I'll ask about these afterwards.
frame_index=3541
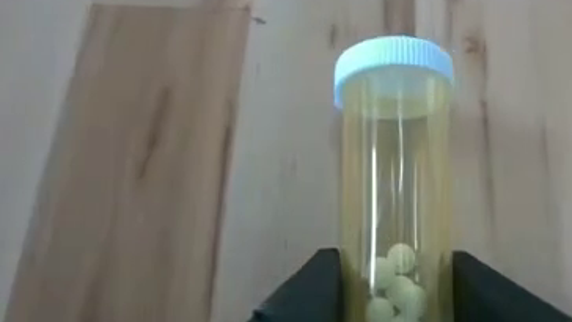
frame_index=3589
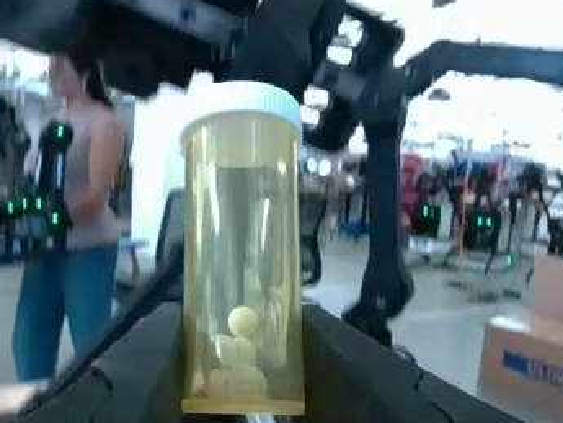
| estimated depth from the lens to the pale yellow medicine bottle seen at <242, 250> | 10 cm |
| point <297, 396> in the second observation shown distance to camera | 10 cm |
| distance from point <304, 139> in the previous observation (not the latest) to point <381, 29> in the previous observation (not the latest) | 4 cm |
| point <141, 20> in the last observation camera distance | 20 cm |
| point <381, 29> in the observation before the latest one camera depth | 13 cm |
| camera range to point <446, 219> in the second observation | 535 cm |
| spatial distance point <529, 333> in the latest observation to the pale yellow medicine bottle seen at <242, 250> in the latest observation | 297 cm |
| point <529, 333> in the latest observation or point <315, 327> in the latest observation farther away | point <529, 333> in the latest observation |
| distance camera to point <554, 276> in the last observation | 311 cm |
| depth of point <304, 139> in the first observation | 12 cm |
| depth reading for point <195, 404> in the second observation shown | 9 cm |
